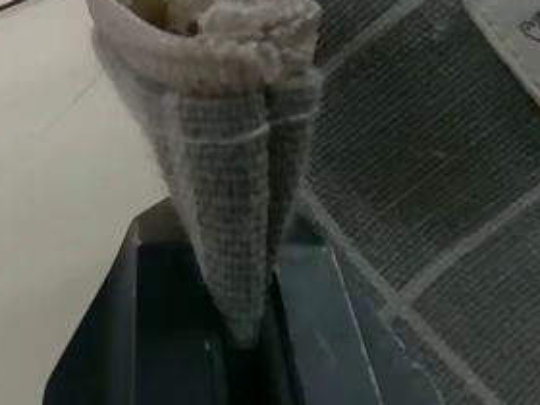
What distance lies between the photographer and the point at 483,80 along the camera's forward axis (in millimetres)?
117

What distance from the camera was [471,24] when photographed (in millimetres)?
117

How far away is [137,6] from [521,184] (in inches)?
2.52

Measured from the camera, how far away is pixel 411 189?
0.359ft

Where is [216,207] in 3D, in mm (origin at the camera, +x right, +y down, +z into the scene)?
(-5, 0, 63)

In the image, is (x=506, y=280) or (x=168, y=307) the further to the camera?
(x=506, y=280)

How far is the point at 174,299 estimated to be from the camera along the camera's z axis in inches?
2.57

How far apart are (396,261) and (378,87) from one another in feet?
0.08

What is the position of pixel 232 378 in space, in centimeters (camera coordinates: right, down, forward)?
(-0.3, 1.5, 6.7)

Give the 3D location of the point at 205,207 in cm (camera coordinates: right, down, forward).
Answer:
(-0.6, 0.0, 6.4)

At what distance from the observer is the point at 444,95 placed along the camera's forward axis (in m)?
0.11

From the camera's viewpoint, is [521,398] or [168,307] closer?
[168,307]

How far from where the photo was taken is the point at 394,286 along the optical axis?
106mm

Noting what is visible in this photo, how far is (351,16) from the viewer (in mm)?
108

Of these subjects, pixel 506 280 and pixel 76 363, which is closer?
pixel 76 363

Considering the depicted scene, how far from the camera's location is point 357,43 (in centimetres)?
10.8

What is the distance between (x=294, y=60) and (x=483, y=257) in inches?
2.48

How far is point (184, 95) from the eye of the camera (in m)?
0.06

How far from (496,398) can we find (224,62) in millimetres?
74

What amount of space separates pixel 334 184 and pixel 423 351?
2.6cm
